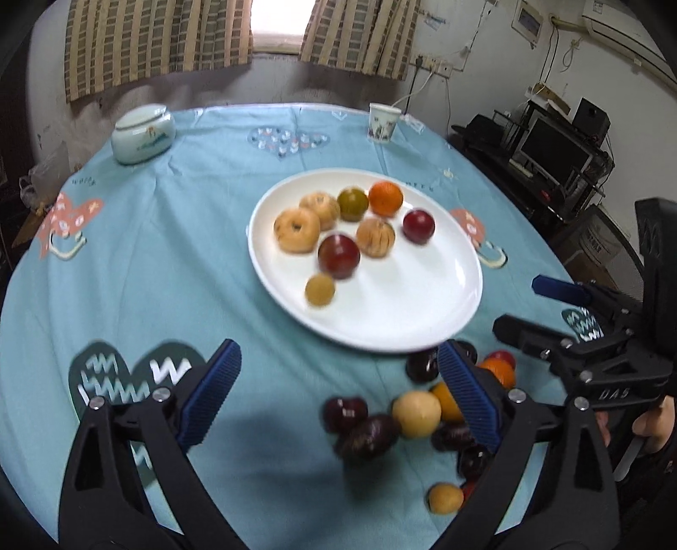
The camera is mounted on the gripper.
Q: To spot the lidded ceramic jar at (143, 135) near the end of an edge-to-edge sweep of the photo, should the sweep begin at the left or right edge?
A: Right
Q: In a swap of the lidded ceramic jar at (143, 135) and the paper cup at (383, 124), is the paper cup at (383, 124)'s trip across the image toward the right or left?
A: Left
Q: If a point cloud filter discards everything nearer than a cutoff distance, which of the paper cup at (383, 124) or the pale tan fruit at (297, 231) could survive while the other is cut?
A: The paper cup
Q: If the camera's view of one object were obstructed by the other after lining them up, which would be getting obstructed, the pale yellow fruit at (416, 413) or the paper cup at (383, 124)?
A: The paper cup
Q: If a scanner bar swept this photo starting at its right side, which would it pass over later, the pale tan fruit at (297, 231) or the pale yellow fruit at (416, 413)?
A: The pale tan fruit
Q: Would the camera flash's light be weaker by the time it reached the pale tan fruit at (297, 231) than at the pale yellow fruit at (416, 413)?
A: Yes
